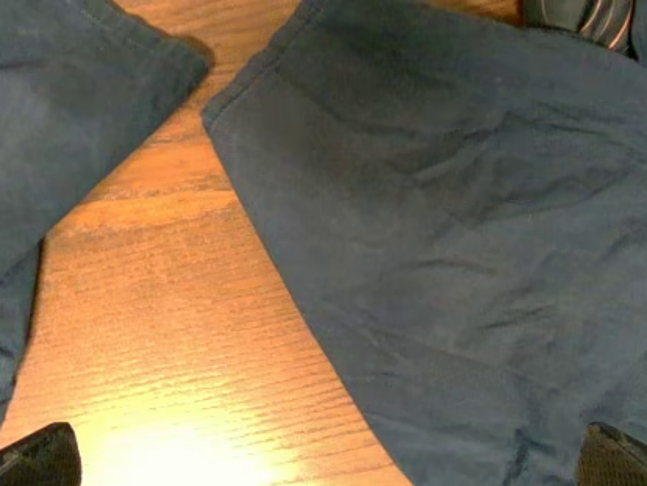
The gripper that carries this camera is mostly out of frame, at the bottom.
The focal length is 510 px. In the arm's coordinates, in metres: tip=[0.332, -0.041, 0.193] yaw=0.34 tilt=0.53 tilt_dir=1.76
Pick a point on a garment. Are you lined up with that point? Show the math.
Garment: at (536, 211)
Going straight down, the gripper lands at: (297, 371)
Gap right in the image ≈ 0.140 m
Gap up in the image ≈ 0.094 m
Image right, in the arm's axes = (cos(yaw), sin(yaw)) = (cos(0.34), sin(0.34)) = (0.943, 0.333)
Image up, in the arm's axes = (-sin(yaw), cos(yaw)) = (-0.333, 0.943)
Move = gap right × image right + gap up × image up = 0.140 × (0.943, 0.333) + 0.094 × (-0.333, 0.943) = (0.101, 0.135) m
New position = tip + move = (0.332, -0.041) + (0.101, 0.135) = (0.433, 0.094) m
Length of the move = √(0.101² + 0.135²) = 0.169 m
Lined up (within 0.02 m)? 0.169 ≥ 0.02, so no
